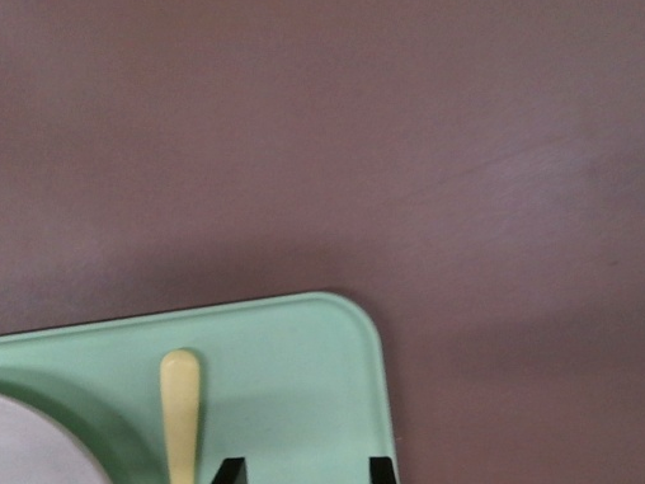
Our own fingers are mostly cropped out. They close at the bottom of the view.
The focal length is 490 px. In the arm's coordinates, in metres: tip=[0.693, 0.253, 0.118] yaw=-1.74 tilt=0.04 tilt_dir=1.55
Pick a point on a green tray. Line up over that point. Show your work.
Green tray: pixel (295, 395)
Going straight down, the gripper lands at: (327, 382)
Offset right in the image: about -0.019 m
Offset up in the image: about -0.008 m
Image right, in the arm's axes = (cos(yaw), sin(yaw)) = (cos(-1.74), sin(-1.74)) = (-0.168, -0.986)
Image up, in the arm's axes = (-sin(yaw), cos(yaw)) = (0.986, -0.168)
Move = offset right * image right + offset up * image up = -0.019 * (-0.168, -0.986) + (-0.008) * (0.986, -0.168) = (-0.005, 0.020) m
Goal = tip + move = (0.693, 0.253) + (-0.005, 0.020) = (0.688, 0.273) m
Length of the move = sqrt((-0.005)^2 + 0.020^2) = 0.021 m
Lined up to begin with (within 0.02 m)? 0.021 >= 0.02, so no
